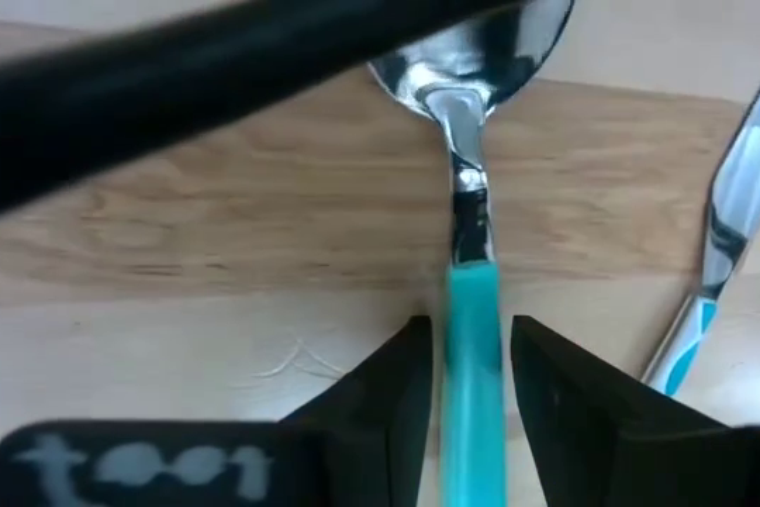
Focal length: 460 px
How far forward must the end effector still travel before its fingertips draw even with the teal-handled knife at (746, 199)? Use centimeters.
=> 2.0 centimeters
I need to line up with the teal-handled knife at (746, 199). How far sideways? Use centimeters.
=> Right 7.2 centimeters
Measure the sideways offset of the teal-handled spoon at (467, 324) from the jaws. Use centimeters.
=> Left 0.2 centimeters
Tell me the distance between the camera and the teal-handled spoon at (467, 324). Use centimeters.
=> 10.3 centimeters
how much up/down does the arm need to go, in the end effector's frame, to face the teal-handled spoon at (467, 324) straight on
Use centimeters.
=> Up 0.6 centimeters
